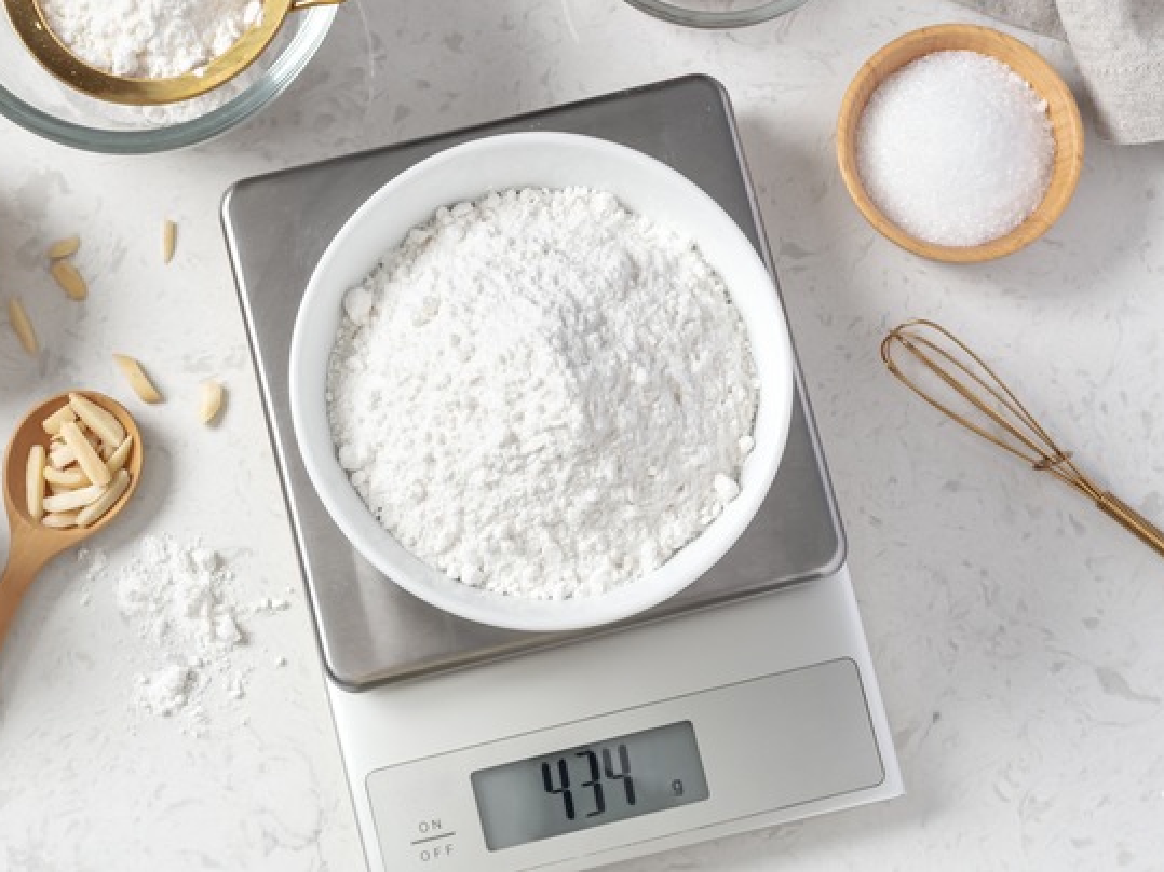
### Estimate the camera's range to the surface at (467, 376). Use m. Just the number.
0.607

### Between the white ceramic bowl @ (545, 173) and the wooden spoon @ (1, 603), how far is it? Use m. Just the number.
0.232

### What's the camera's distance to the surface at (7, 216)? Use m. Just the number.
0.716

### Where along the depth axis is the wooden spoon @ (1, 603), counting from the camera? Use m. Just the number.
0.691

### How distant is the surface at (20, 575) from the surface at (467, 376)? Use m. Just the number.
0.184

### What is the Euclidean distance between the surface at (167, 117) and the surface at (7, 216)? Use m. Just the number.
0.078

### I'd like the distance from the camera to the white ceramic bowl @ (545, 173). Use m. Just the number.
0.638

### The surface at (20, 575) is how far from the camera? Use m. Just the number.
0.693

